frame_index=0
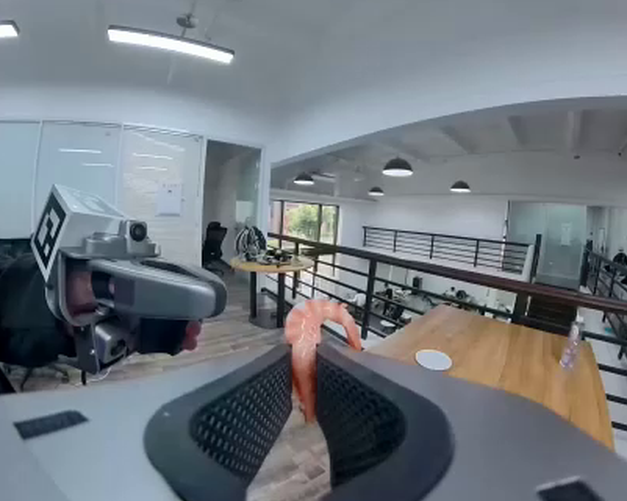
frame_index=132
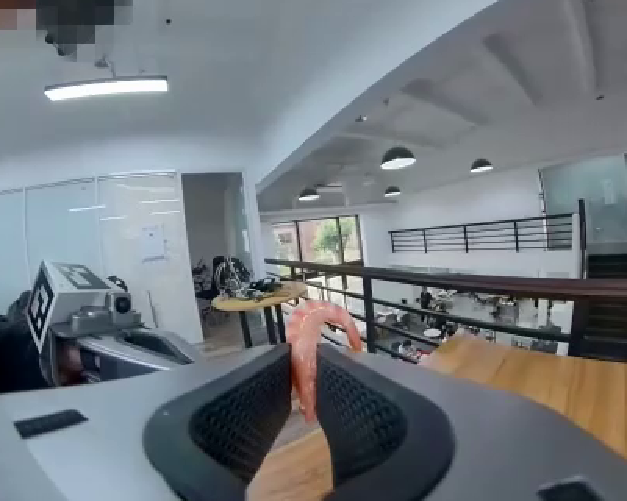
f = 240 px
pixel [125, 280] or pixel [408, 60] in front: pixel [408, 60]
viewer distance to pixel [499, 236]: 3.6 m
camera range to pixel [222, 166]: 2.4 m
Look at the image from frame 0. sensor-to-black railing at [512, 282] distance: 1.0 m
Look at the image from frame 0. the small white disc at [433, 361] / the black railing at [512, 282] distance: 0.7 m
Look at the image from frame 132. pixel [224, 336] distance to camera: 2.6 m
